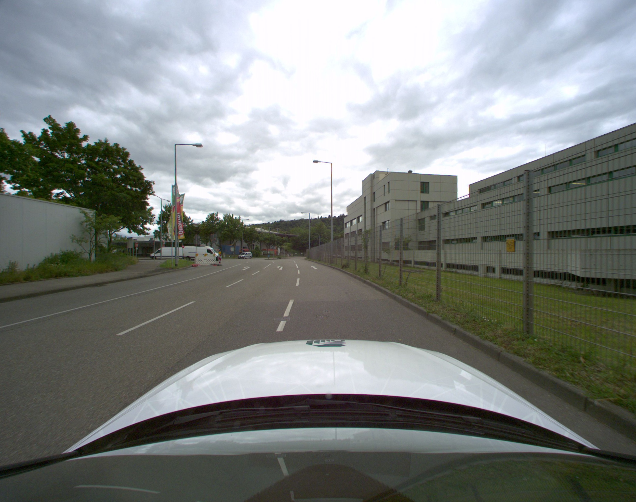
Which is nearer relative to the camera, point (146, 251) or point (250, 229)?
point (146, 251)

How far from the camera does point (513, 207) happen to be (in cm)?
2495

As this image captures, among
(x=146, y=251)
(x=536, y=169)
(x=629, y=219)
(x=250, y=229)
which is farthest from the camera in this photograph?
(x=250, y=229)

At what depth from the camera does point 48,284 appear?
35.5 feet

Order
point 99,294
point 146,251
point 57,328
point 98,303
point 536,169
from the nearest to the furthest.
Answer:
1. point 536,169
2. point 57,328
3. point 98,303
4. point 99,294
5. point 146,251

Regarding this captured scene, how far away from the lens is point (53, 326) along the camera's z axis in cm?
529

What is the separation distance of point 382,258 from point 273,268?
13.5 metres

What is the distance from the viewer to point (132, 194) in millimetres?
20138

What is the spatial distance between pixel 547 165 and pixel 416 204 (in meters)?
43.6

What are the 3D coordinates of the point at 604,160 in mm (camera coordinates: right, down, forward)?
(3078, -962, 2598)

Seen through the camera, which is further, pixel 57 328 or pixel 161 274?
pixel 161 274

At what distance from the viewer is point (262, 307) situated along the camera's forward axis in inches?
267

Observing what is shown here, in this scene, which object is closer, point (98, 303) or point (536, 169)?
point (536, 169)

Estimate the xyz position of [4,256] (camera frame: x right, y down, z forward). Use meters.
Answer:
(-17.13, 0.38, 12.82)

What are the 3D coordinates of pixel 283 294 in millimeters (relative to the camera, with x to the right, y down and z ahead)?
(-1414, 1606, 8555)

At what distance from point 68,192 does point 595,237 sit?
142 feet

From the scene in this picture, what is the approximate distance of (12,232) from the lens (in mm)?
13166

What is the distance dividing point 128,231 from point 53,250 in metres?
21.0

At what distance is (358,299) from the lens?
7603 mm

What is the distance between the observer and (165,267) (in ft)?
70.4

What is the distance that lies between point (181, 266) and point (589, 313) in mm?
26853

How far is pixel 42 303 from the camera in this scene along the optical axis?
7849 millimetres

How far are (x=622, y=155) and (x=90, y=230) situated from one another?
80.3 feet
